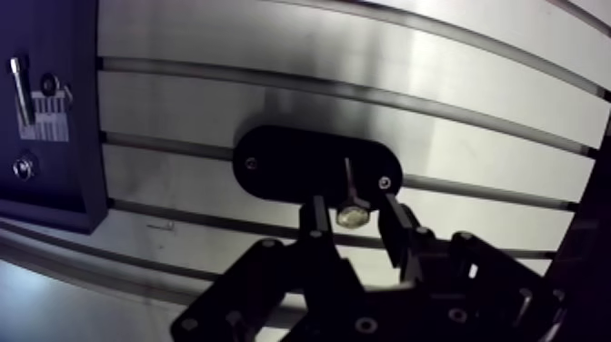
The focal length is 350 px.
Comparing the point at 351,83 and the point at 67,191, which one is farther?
the point at 67,191

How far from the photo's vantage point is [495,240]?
23.9cm

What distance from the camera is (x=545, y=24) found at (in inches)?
6.83

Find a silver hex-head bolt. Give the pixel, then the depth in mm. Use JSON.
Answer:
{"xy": [347, 205], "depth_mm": 174}

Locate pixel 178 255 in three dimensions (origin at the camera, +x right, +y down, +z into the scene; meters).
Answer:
(-0.084, 0.059, 0.244)

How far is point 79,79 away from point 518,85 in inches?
10.88

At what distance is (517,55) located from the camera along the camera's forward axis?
190mm

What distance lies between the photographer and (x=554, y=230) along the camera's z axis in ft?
0.774

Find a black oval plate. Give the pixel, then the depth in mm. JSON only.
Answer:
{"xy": [291, 164], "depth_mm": 205}

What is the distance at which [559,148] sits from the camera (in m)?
0.210

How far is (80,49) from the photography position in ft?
0.549

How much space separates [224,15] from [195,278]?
0.618 ft

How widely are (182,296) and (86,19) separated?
21.4cm

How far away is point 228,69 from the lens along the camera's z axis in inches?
7.81

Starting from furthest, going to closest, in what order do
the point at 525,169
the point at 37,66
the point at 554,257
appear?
the point at 554,257, the point at 525,169, the point at 37,66

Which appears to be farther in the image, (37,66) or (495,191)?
(495,191)

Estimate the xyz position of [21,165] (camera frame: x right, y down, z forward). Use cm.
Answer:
(-20.0, -0.7, 20.1)

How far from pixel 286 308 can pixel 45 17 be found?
0.911 feet

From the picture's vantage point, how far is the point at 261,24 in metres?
0.183
